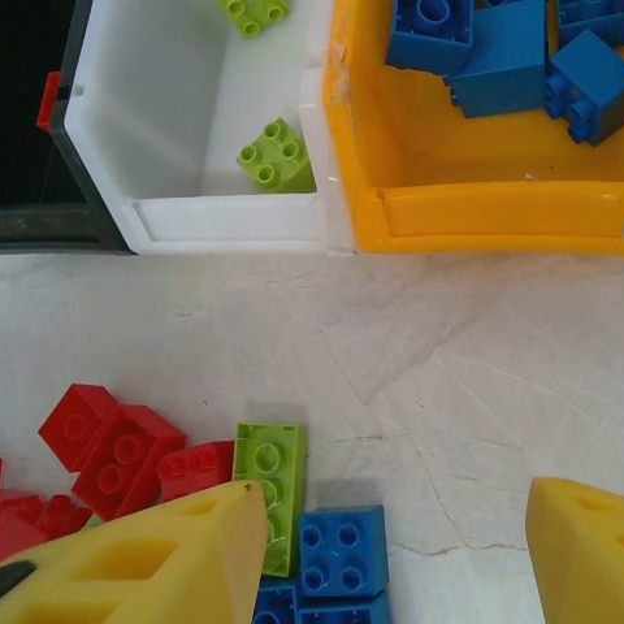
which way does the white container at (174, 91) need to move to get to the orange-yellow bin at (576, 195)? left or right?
right
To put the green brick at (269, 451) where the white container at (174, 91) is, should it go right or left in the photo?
left
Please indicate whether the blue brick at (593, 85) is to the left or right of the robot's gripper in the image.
right
